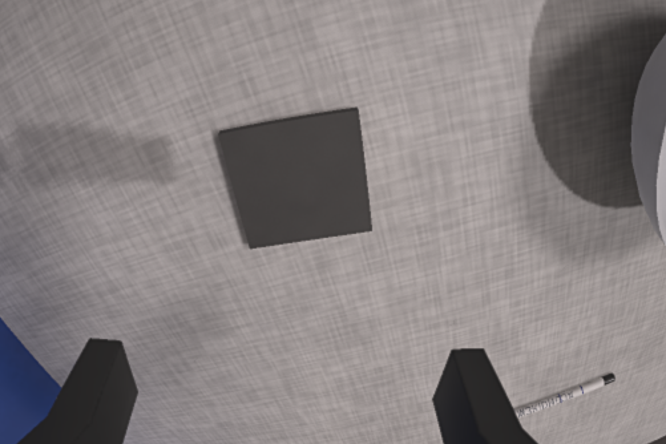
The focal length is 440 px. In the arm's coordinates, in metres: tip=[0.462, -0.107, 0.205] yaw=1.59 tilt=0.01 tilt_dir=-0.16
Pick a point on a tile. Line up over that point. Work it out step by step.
Tile: at (299, 177)
Spot straight below the gripper: (291, 172)
Gap right in the image ≈ 0.004 m
Gap up in the image ≈ -0.002 m
Image right, in the arm's axes = (cos(yaw), sin(yaw)) = (cos(1.59), sin(1.59)) = (-0.019, 1.000)
Image up, in the arm's axes = (-sin(yaw), cos(yaw)) = (-1.000, -0.019)
Move = gap right × image right + gap up × image up = 0.004 × (-0.019, 1.000) + (-0.002) × (-1.000, -0.019) = (0.002, 0.004) m
Target = tip + move = (0.462, -0.107) + (0.002, 0.004) = (0.464, -0.103) m
Distance to move = √(0.002² + 0.004²) = 0.004 m
Lined up to begin with (within 0.02 m)? 0.004 < 0.02, so yes
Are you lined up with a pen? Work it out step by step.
Pen: at (565, 395)
Spot straight below the gripper: (291, 172)
Gap right in the image ≈ 0.240 m
Gap up in the image ≈ -0.185 m
Image right, in the arm's axes = (cos(yaw), sin(yaw)) = (cos(1.59), sin(1.59)) = (-0.019, 1.000)
Image up, in the arm's axes = (-sin(yaw), cos(yaw)) = (-1.000, -0.019)
Move = gap right × image right + gap up × image up = 0.240 × (-0.019, 1.000) + (-0.185) × (-1.000, -0.019) = (0.180, 0.244) m
Target = tip + move = (0.462, -0.107) + (0.180, 0.244) = (0.642, 0.137) m
Distance to move = √(0.180² + 0.244²) = 0.303 m
Lined up (within 0.02 m)? 0.303 ≥ 0.02, so no
